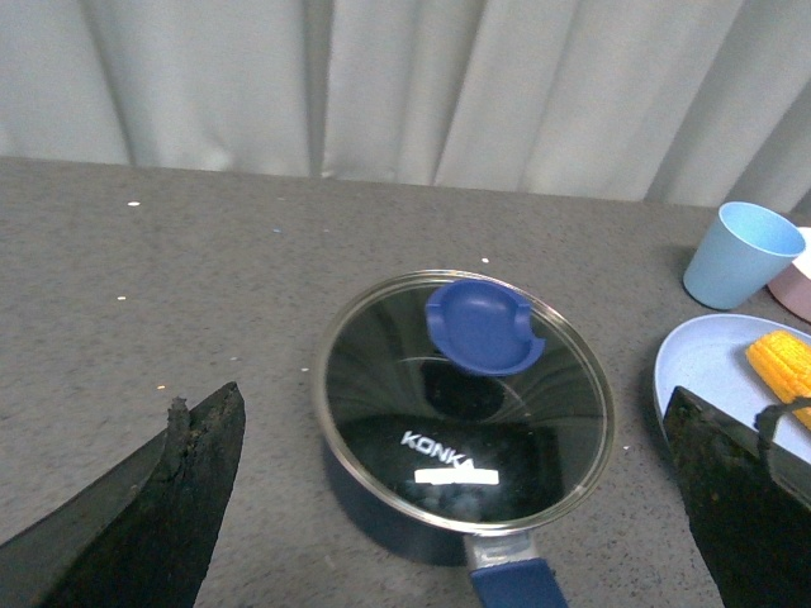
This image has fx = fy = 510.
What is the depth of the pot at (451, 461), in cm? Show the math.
Physical size: about 15.2 cm
Edges: (313, 390), (598, 474)
Size in pixels = sqrt((598 - 313)^2 + (474 - 390)^2) = 297 px
Distance from the camera = focal length * physical size / size in pixels = 510 * 15.2 / 297 = 26.1 cm
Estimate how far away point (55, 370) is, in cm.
34.6
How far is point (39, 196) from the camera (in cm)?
46.6
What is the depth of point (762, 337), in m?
0.414
